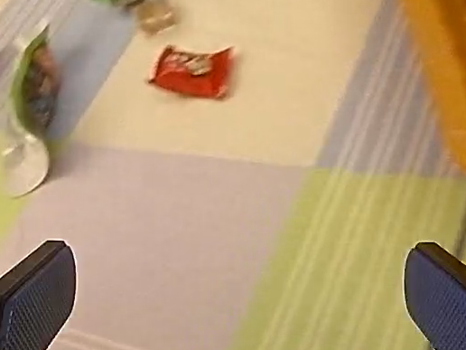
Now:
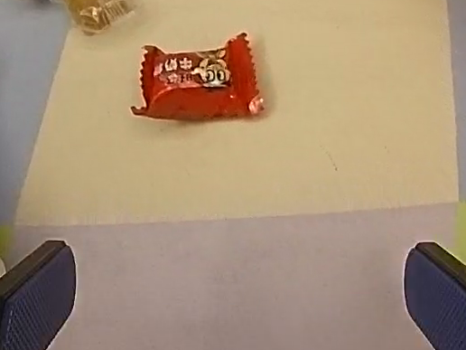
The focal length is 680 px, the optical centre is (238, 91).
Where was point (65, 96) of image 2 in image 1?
[120, 72]
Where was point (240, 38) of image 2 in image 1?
[227, 51]
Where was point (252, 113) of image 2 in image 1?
[216, 97]
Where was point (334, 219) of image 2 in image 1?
[237, 165]
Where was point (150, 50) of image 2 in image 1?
[168, 47]
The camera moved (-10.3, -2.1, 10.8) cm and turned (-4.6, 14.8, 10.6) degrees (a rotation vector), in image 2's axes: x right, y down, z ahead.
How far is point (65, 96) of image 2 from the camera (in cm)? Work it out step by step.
Match in image 1: (120, 72)
Lens distortion: small
With the camera's turn undone = (120, 72) rotated by (4.6, -14.8, -10.6) degrees = (-81, 55)
Parallax in x = -81 - 65 = -146 px
Pixels from centre = -81 - 238 = -319 px
Depth = (focal length * move right - pixels from centre * move ahead) / parallax = (680 * (-10.3) - (-319) * 10.8) / (-146) = (-7004 - (-3445.2)) / (-146) = -3558.8 / (-146) = 24.4 cm
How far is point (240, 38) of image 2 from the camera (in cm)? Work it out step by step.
Match in image 1: (227, 51)
Lens distortion: small
With the camera's turn undone = (227, 51) rotated by (4.6, -14.8, -10.6) degrees = (34, 13)
Parallax in x = 34 - 240 = -206 px
Pixels from centre = 34 - 238 = -204 px
Depth = (focal length * move right - pixels from centre * move ahead) / parallax = (680 * (-10.3) - (-204) * 10.8) / (-206) = (-7004 - (-2203.2)) / (-206) = -4800.8 / (-206) = 23.3 cm
